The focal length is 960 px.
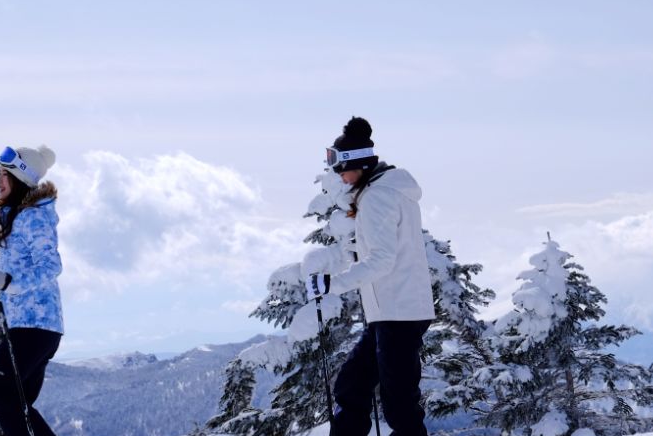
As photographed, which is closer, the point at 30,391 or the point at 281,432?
the point at 30,391

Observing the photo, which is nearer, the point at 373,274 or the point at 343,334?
the point at 373,274

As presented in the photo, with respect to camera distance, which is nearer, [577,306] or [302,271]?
[302,271]

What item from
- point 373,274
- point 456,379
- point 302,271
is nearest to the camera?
point 373,274

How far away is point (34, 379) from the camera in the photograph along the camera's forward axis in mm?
7041

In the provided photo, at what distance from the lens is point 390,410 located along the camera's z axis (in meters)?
6.70

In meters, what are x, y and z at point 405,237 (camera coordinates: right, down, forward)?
(0.54, 0.13, 6.62)

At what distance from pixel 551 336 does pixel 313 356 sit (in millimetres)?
6842

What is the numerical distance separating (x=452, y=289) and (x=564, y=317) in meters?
3.16

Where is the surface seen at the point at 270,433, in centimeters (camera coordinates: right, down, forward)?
(-119, 455, 2038)

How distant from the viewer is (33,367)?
6.92 meters

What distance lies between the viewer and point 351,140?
661 cm

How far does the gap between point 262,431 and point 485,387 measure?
5.57 meters

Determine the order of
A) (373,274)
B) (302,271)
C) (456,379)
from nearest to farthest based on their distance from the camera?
(373,274) → (302,271) → (456,379)

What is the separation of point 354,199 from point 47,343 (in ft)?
8.10

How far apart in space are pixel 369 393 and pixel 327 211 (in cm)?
1214

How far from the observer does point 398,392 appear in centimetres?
661

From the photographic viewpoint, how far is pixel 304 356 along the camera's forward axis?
19.7 meters

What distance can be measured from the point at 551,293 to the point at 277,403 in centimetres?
718

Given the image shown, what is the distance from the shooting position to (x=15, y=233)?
6815 mm

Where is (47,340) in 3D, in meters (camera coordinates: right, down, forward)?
(-2.03, 0.89, 6.93)

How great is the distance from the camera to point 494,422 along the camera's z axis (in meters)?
23.4

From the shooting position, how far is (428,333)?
67.2ft
